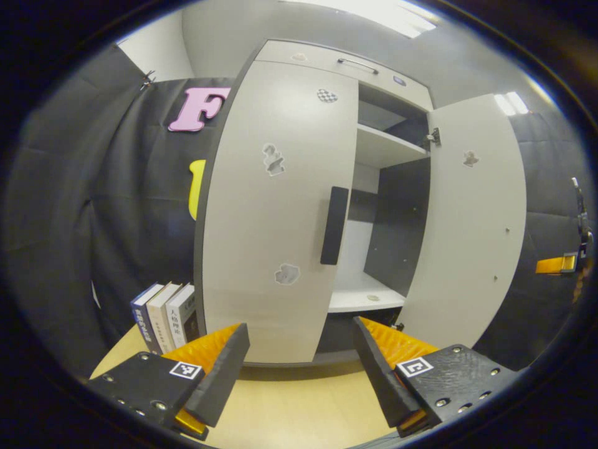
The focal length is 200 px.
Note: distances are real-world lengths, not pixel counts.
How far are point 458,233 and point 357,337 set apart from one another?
37.0 cm

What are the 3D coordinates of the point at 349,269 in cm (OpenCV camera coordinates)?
(18.8, 18.8, 71.0)

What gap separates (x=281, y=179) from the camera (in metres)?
0.338

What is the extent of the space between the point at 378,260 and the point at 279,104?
60.6cm

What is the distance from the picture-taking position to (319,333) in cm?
39.0

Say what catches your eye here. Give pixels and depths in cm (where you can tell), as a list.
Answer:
- wooden table (285,405)
- shelves (385,146): 45.2 cm
- slim handle (357,63)
- dark vertical handle (334,226): 32.8 cm
- pale grey shoe cabinet (299,56)

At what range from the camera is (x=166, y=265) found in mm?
709

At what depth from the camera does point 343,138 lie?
354 mm

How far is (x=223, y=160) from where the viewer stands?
0.312 m

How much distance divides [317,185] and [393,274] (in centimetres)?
41.2

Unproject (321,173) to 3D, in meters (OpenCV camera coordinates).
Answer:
(0.042, -0.107, 0.352)

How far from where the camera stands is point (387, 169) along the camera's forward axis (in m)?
0.639

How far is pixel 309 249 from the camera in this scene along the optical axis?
36.2 cm

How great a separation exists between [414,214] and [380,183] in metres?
0.235

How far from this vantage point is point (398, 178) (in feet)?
1.883

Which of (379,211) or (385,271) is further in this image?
(379,211)

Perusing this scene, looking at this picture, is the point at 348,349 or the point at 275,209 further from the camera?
the point at 348,349

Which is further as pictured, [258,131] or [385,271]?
[385,271]
